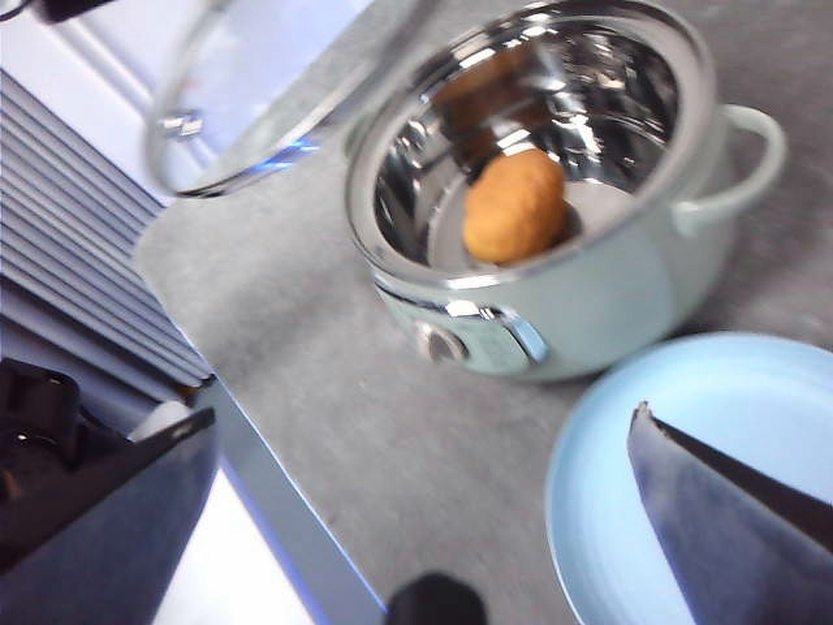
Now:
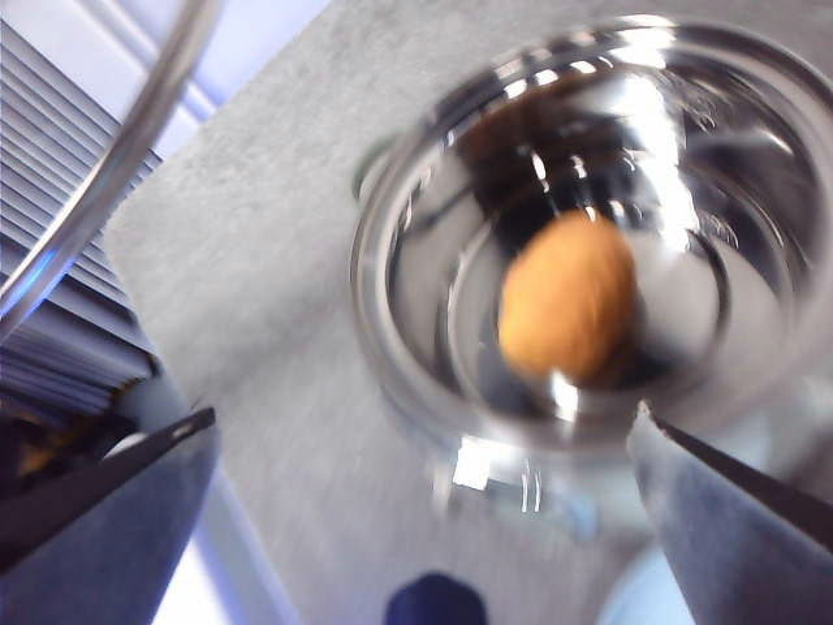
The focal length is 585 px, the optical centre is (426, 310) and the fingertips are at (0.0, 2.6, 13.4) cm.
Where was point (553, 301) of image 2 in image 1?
[501, 202]
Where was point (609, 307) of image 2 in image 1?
[543, 203]
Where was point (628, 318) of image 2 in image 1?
[560, 218]
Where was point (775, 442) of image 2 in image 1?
[666, 265]
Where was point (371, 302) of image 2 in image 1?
[362, 215]
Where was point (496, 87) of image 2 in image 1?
[453, 63]
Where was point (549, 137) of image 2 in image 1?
[497, 103]
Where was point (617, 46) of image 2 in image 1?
[529, 26]
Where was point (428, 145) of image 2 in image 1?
[407, 105]
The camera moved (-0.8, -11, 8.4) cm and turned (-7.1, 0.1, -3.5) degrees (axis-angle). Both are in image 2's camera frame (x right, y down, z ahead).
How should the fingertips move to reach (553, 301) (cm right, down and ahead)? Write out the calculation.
Same point in image 1: (501, 202)
Lens distortion: small
With the camera's turn undone = (501, 202) rotated by (7.1, -0.1, 3.5) degrees = (511, 130)
Parallax in y = 130 - 301 = -171 px
Pixels from centre = 130 - 310 = -180 px
Depth = (focal length × move down - pixels from centre × move ahead) / parallax = (585 × (-11) - (-180) × 8.4) / (-171) = (-6435 - (-1512)) / (-171) = -4923 / (-171) = 28.8 cm
Right of the camera = (x - centre x) × depth / focal length = (553 - 426) × 28.8 / 585 = 6.3 cm
Down from the camera = (y - centre y) × depth / focal length = (301 - 310) × 28.8 / 585 = -0.4 cm
From the fingertips = (right, down, depth) - fingertips = (6.3, -0.4, 28.8) - (0.0, 2.6, 13.4) = (6.3, -3.0, 15.4) cm
Would closing now pinch that exact spot? no
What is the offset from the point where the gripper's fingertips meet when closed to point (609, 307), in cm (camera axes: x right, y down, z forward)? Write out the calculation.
Same point in image 1: (543, 203)
Lens distortion: small
With the camera's turn undone = (543, 203) rotated by (7.1, -0.1, 3.5) degrees = (554, 134)
Parallax in y = 134 - 307 = -173 px
Pixels from centre = 134 - 310 = -176 px
Depth = (focal length × move down - pixels from centre × move ahead) / parallax = (585 × (-11) - (-176) × 8.4) / (-173) = (-6435 - (-1478.4)) / (-173) = -4956.6 / (-173) = 28.7 cm
Right of the camera = (x - centre x) × depth / focal length = (609 - 426) × 28.7 / 585 = 9.0 cm
Down from the camera = (y - centre y) × depth / focal length = (307 - 310) × 28.7 / 585 = -0.1 cm
From the fingertips = (right, down, depth) - fingertips = (9.0, -0.1, 28.7) - (0.0, 2.6, 13.4) = (9.0, -2.7, 15.3) cm
Would closing now pinch that exact spot? no
